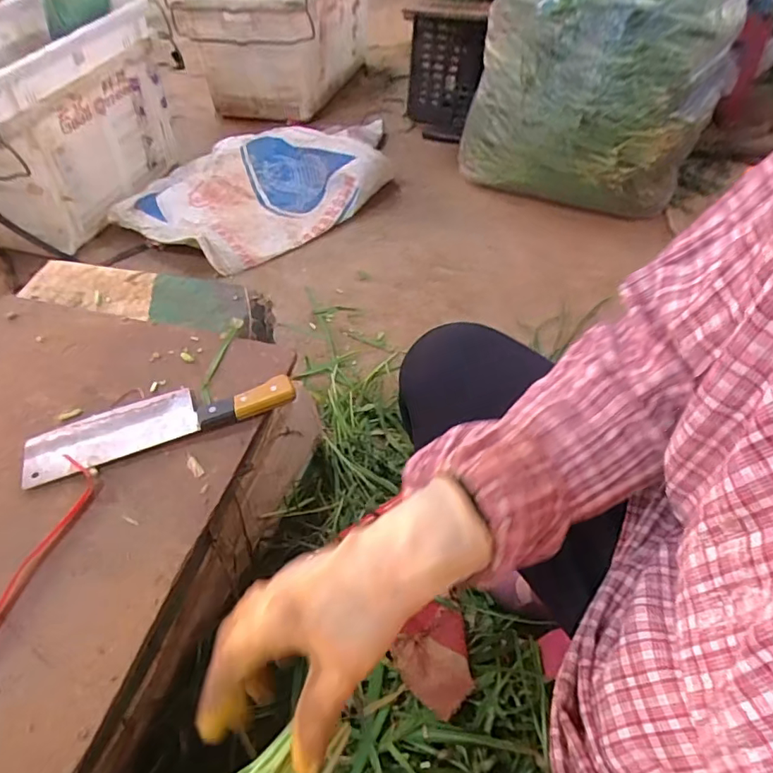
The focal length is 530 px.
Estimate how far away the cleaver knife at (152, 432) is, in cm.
53.5
